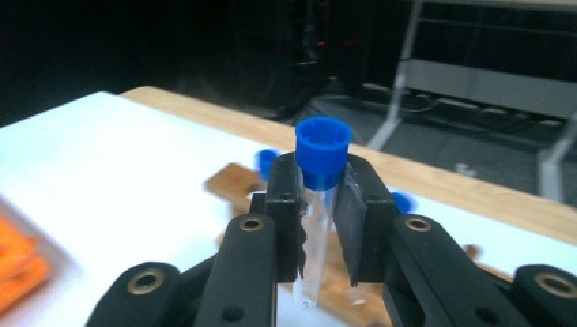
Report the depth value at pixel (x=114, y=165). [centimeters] Roughly 40.1 cm.
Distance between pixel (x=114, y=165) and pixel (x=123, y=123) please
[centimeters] Roughly 12.5 cm.
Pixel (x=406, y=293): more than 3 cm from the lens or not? Yep.
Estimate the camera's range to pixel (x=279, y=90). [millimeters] Roughly 1649 mm.
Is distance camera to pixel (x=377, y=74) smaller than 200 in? Yep.
